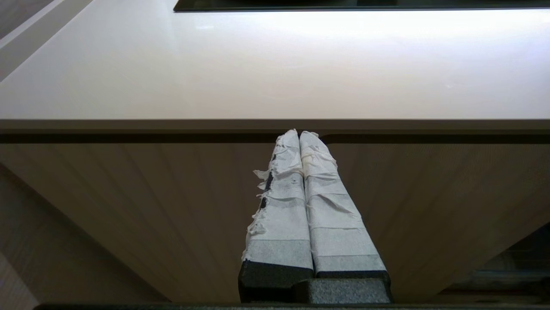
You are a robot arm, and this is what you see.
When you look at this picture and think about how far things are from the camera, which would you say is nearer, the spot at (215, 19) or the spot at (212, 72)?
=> spot at (212, 72)
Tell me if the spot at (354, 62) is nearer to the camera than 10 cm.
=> nope
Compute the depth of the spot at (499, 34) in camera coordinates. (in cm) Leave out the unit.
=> 39.3
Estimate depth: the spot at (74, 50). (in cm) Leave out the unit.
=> 40.2
